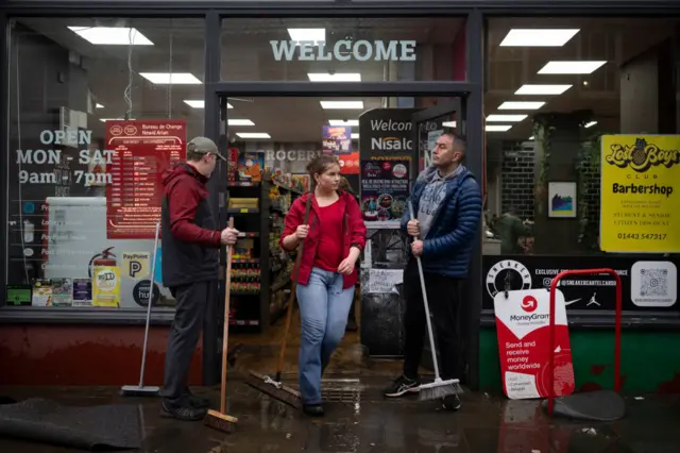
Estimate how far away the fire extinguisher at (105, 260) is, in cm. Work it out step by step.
Edges: (87, 269), (116, 255)
Real span ≈ 29.0 cm
Span in pixels = √((116 − 87)² + (269 − 255)²) = 32 px
Focal length ≈ 620 px
Distance from the camera = focal length × real span / span in pixels = 620 × 29.0 / 32 = 561.9 cm
